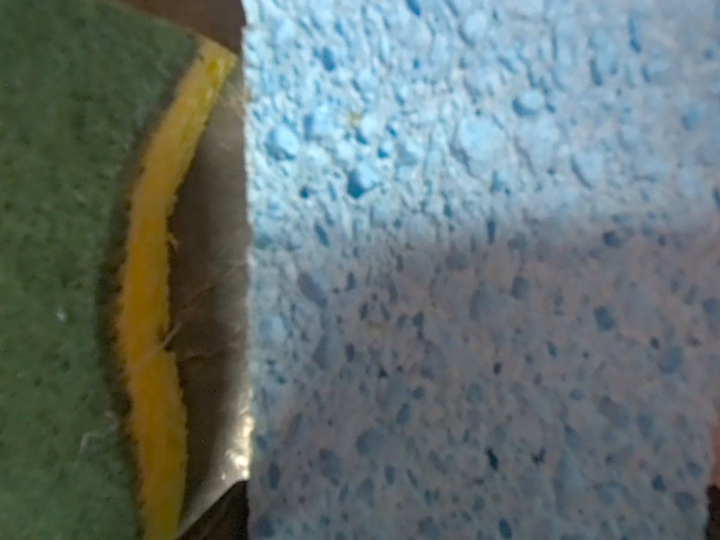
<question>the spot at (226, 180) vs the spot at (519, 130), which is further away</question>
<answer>the spot at (226, 180)</answer>
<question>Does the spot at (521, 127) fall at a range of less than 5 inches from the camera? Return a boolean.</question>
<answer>true</answer>
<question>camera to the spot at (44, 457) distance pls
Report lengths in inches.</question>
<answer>3.4 inches</answer>
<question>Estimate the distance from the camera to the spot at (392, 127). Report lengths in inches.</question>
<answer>2.7 inches</answer>
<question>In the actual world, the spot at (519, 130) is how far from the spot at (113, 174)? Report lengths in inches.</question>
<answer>2.2 inches</answer>
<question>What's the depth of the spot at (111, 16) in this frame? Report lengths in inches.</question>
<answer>2.9 inches</answer>
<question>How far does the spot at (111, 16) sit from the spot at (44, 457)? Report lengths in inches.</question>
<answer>2.3 inches</answer>
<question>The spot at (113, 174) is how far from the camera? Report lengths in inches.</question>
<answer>3.0 inches</answer>
